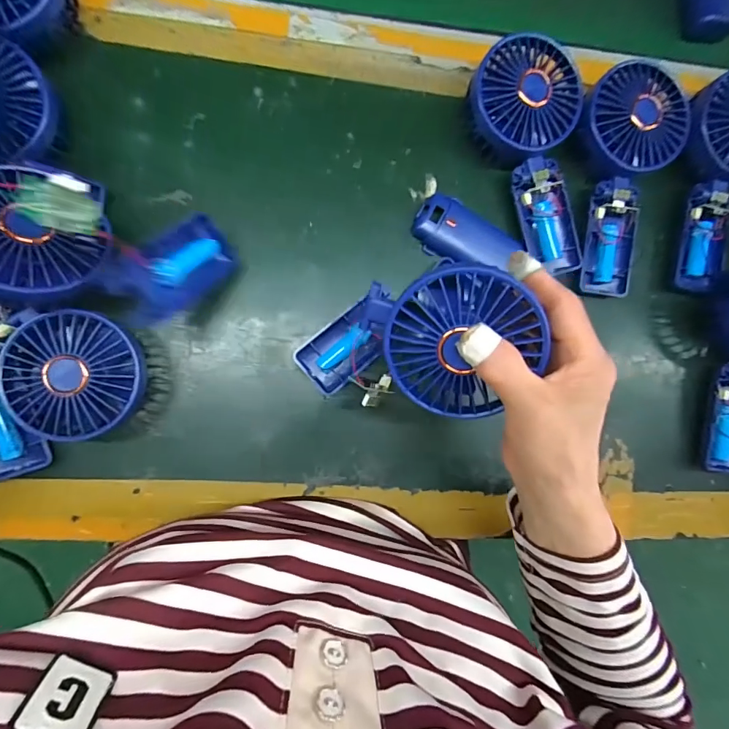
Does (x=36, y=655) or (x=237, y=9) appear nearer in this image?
(x=36, y=655)

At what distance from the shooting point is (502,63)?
12.52 inches

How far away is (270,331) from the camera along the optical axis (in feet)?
1.094

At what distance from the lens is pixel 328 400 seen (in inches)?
13.30

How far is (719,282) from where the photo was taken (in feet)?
1.245

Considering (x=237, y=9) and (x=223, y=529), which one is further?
(x=237, y=9)

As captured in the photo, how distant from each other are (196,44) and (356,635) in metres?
0.422

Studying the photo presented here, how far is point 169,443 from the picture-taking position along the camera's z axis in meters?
0.326

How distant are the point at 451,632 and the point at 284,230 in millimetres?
299

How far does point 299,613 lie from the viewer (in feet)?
0.640

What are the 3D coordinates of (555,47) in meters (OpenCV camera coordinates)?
(0.148, -0.246, 0.326)

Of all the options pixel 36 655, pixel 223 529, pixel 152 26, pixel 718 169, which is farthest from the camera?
pixel 718 169

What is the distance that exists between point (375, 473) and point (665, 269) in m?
0.318

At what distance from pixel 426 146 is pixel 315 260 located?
138 millimetres

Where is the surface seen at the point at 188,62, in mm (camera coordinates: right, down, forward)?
(-139, -239, 332)

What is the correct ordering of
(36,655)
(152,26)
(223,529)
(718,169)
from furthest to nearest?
(718,169), (152,26), (223,529), (36,655)

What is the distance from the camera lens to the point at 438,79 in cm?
35.7

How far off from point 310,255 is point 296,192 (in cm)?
5.3

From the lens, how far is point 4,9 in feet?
0.914

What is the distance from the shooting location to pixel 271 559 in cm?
21.3

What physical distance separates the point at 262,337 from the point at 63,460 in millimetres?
173

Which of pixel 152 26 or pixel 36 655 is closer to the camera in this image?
pixel 36 655

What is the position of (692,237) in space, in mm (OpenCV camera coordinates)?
(294, -114, 375)
